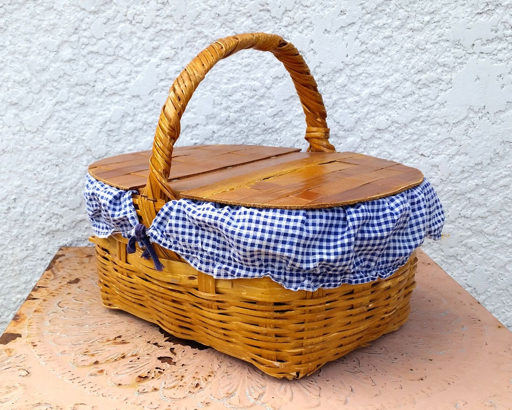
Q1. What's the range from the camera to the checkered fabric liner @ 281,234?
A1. Roughly 71.4cm.

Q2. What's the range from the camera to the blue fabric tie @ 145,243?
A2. Roughly 79.6cm.

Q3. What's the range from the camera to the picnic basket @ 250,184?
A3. Roughly 81.5cm.

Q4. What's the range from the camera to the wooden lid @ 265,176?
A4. Roughly 86.3cm.

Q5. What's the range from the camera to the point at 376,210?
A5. Roughly 75.4cm.

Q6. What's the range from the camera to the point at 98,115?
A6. Roughly 114.1cm.

